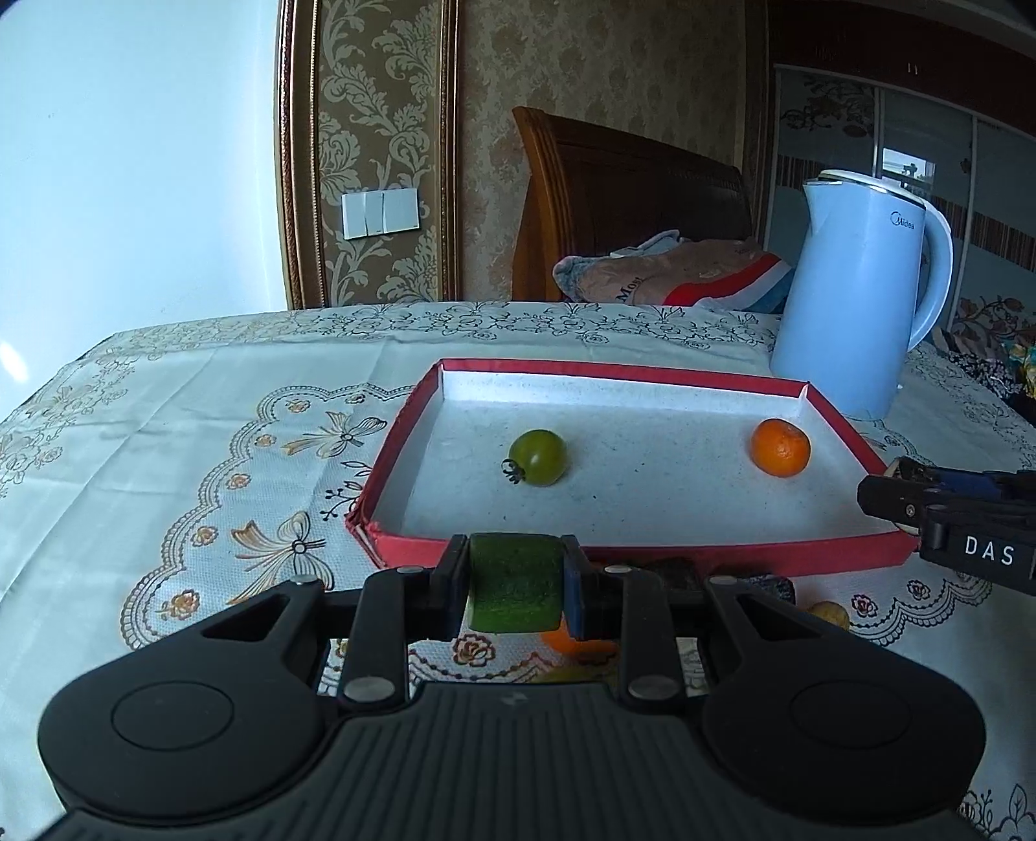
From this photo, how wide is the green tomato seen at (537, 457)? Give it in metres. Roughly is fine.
0.03 metres
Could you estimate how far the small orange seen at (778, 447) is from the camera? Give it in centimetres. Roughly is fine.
29 centimetres
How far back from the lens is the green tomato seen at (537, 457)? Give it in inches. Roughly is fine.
11 inches
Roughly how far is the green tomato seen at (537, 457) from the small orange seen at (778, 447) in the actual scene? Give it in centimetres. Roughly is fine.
16 centimetres
